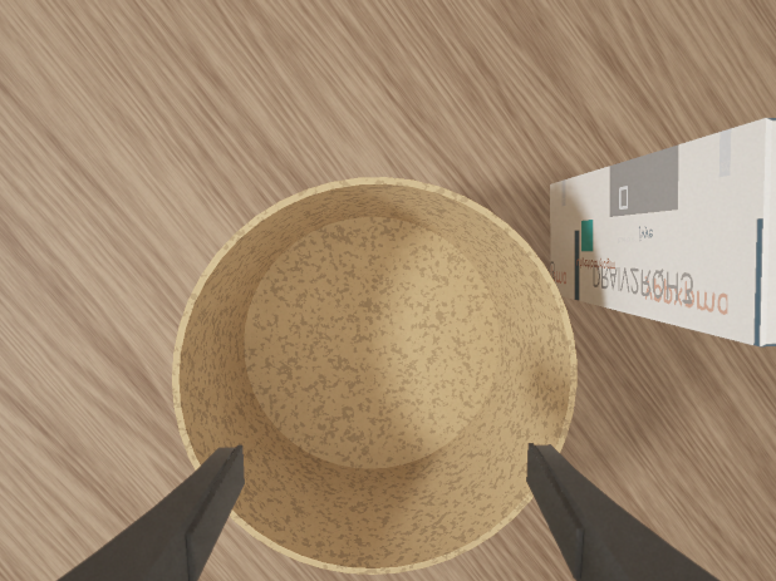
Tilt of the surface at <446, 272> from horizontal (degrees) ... 0°
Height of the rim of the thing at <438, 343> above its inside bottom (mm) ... 69 mm
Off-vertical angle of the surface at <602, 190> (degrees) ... 0°
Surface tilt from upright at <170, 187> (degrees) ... 90°
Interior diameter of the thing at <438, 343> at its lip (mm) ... 126 mm
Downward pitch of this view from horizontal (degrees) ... 84°
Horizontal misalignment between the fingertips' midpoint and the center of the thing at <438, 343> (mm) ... 8 mm
